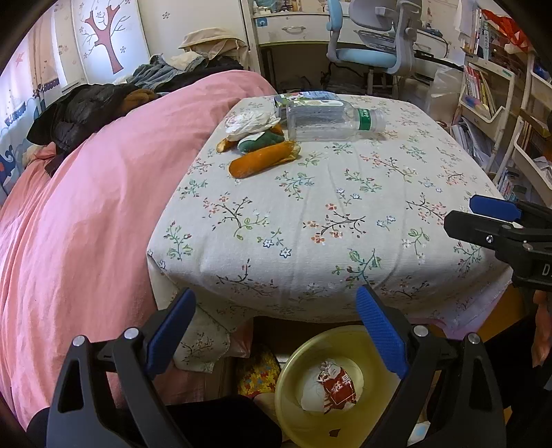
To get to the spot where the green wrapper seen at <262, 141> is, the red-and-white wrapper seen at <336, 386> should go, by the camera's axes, 0.160 m left, 0.483 m up and 0.120 m back.
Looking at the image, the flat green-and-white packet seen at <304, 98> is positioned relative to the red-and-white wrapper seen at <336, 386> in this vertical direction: up.
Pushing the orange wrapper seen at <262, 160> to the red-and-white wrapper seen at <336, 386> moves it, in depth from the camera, farther
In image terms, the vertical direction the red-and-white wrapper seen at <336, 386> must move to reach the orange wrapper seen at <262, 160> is up.
